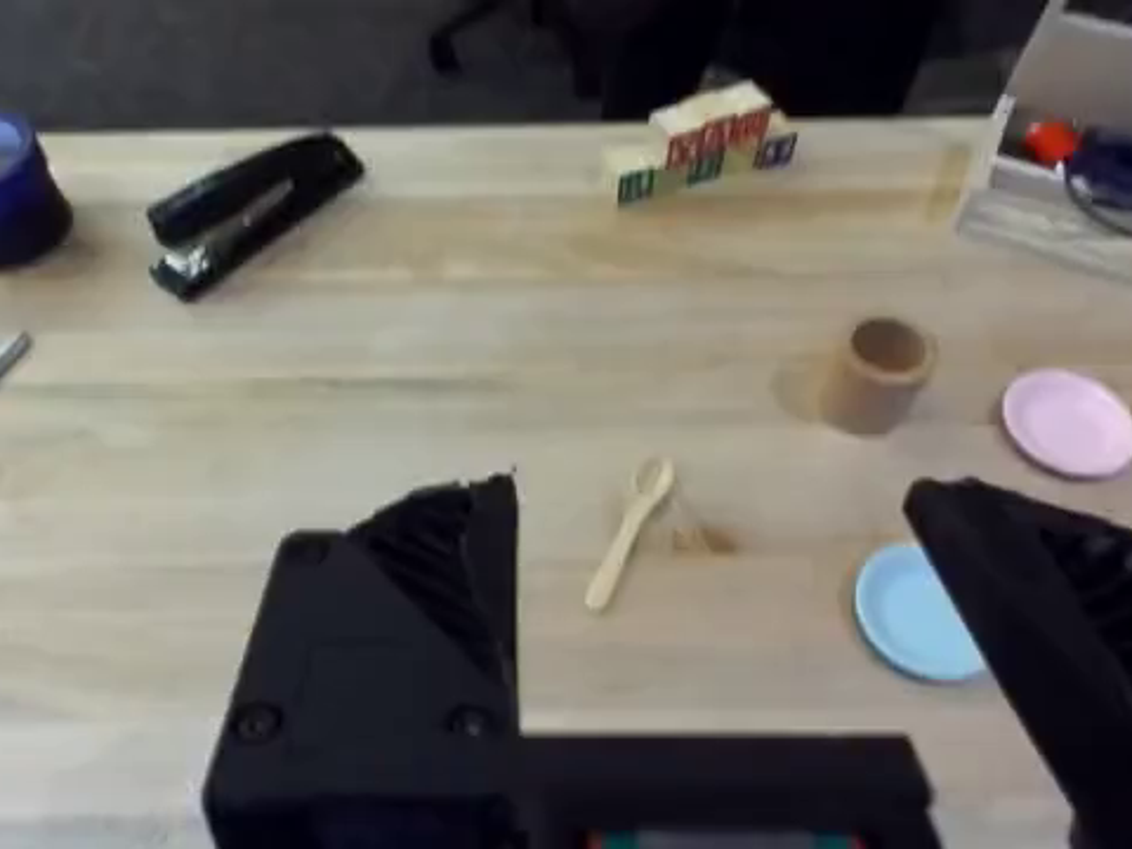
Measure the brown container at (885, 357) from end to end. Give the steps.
Real size ~ 7.4 cm
Edges: (842, 428), (907, 324)
Size in pixels = sqrt((907 - 842)**2 + (428 - 324)**2) = 123 px
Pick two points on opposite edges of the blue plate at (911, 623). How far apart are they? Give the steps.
Real size ~ 7.3 cm
Edges: (873, 556), (942, 679)
Size in pixels = sqrt((942 - 873)**2 + (679 - 556)**2) = 141 px
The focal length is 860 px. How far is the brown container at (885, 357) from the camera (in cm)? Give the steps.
Depth = focal length * real size / size in pixels = 860 * 7.4 / 123 = 51.7 cm
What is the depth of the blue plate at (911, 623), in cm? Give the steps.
Depth = focal length * real size / size in pixels = 860 * 7.3 / 141 = 44.5 cm
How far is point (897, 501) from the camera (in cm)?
51.9
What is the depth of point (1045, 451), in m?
0.532
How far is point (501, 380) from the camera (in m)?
0.575
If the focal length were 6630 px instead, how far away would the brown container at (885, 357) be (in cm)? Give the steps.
Depth = focal length * real size / size in pixels = 6630 * 7.4 / 123 = 398.9 cm
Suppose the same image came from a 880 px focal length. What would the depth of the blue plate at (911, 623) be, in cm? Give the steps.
Depth = focal length * real size / size in pixels = 880 * 7.3 / 141 = 45.6 cm
